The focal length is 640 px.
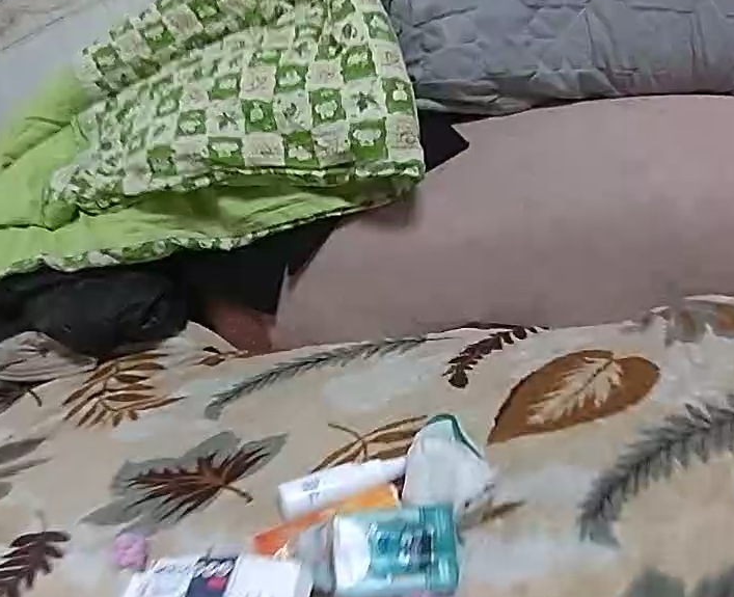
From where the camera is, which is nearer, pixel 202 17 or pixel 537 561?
pixel 537 561

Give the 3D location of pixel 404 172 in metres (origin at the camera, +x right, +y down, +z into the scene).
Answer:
(0.037, -0.125, 0.623)

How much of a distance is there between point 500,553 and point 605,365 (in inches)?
9.44

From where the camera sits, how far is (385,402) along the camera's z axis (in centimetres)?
55.9

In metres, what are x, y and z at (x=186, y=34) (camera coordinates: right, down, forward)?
(-0.234, -0.374, 0.806)

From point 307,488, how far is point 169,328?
14.69 inches

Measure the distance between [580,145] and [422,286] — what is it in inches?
9.42

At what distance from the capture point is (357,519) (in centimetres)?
36.9

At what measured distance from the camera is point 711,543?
0.339m

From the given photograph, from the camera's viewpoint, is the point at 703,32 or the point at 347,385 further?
the point at 703,32

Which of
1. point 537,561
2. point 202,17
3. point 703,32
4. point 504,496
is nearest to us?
point 537,561

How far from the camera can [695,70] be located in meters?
0.670

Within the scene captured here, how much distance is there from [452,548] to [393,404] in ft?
0.664

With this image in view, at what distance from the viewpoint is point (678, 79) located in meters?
0.680

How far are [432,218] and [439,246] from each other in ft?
0.102

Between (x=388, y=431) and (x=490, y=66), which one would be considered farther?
(x=490, y=66)

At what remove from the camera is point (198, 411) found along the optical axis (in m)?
0.610

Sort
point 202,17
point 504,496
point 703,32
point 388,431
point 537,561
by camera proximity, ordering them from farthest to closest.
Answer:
point 202,17
point 703,32
point 388,431
point 504,496
point 537,561

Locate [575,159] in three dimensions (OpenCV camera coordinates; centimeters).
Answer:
(22.5, -15.8, 66.1)

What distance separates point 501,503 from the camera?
0.418 metres

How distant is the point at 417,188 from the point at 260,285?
0.211 metres

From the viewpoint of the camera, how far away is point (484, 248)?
2.173ft

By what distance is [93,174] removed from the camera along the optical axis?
73.8cm
